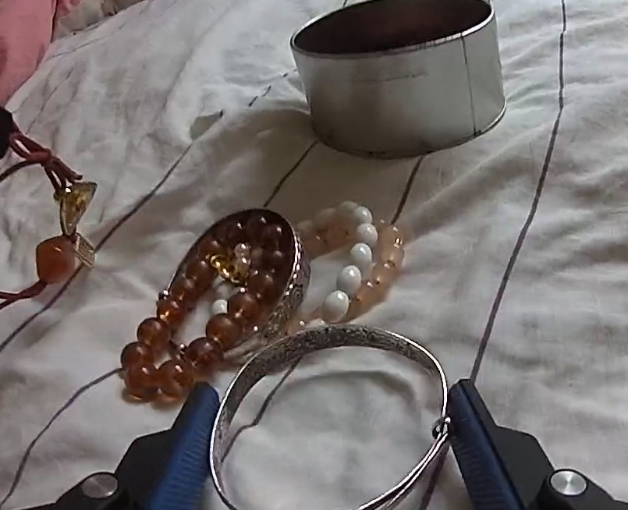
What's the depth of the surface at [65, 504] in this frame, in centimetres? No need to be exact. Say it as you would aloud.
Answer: Seven centimetres.
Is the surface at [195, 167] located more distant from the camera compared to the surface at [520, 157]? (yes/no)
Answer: Yes.
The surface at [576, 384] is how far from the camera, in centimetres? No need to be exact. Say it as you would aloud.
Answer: Twelve centimetres.
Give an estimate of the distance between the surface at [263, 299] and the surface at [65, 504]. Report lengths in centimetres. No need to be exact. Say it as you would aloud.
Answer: Ten centimetres.
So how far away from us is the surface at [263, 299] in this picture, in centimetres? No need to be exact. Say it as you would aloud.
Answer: Sixteen centimetres.
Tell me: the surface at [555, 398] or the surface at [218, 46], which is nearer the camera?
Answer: The surface at [555, 398].
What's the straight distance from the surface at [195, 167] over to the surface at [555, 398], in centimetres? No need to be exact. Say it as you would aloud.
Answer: Seventeen centimetres.
